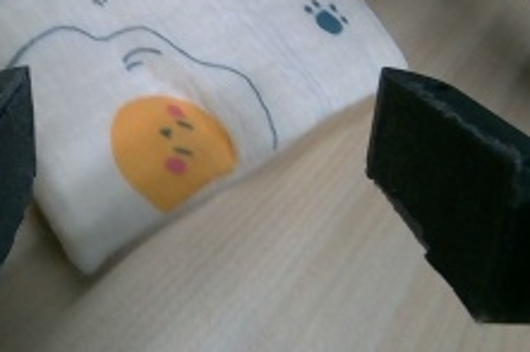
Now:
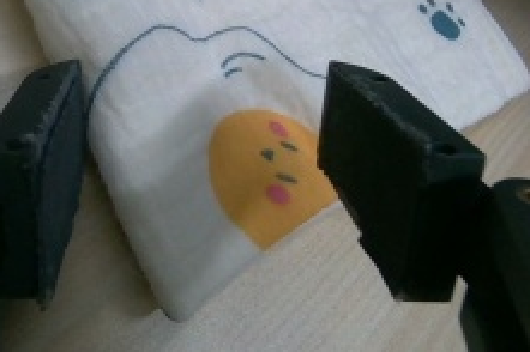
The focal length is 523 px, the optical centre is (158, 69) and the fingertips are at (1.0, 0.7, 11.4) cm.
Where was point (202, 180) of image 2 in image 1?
[105, 154]
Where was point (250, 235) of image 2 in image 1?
[151, 201]
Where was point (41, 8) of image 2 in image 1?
out of view
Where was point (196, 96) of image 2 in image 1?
[98, 85]
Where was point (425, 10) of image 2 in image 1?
[310, 10]
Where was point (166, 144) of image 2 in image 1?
[69, 125]
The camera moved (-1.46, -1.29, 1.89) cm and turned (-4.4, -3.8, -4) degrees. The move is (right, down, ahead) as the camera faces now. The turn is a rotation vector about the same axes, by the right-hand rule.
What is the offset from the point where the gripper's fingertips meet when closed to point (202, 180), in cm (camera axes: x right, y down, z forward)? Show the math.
In image 1: (105, 154)
Lens distortion: small
Without the rotation = (105, 154) rotated by (4.4, 3.8, 4) degrees = (136, 110)
Shift in y = 110 - 180 = -70 px
Pixels from centre = 110 - 69 = 41 px
Depth = (focal length · move down - pixels from centre · move ahead) / shift = (523 · (-1.29) - 41 · 1.89) / (-70) = (-674.67 - 77.49) / (-70) = -752.16 / (-70) = 10.7 cm
Right of the camera = (x - centre x) · depth / focal length = (202 - 158) · 10.7 / 523 = 0.9 cm
Down from the camera = (y - centre y) · depth / focal length = (180 - 69) · 10.7 / 523 = 2.3 cm
From the fingertips = (right, down, depth) - fingertips = (0.9, 2.3, 10.7) - (1.0, 0.7, 11.4) = (-0.1, 1.6, -0.7) cm
Is that point where the fingertips would close? maybe
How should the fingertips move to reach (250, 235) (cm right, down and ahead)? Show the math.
In image 1: (151, 201)
Lens distortion: small
Without the rotation = (151, 201) rotated by (4.4, 3.8, 4) degrees = (178, 160)
Shift in y = 160 - 235 = -75 px
Pixels from centre = 160 - 69 = 91 px
Depth = (focal length · move down - pixels from centre · move ahead) / shift = (523 · (-1.29) - 91 · 1.89) / (-75) = (-674.67 - 171.99) / (-75) = -846.66 / (-75) = 11.3 cm
Right of the camera = (x - centre x) · depth / focal length = (250 - 158) · 11.3 / 523 = 2.0 cm
Down from the camera = (y - centre y) · depth / focal length = (235 - 69) · 11.3 / 523 = 3.6 cm
From the fingertips = (right, down, depth) - fingertips = (2.0, 3.6, 11.3) - (1.0, 0.7, 11.4) = (1.0, 2.9, -0.1) cm
Is that point where the fingertips would close? no
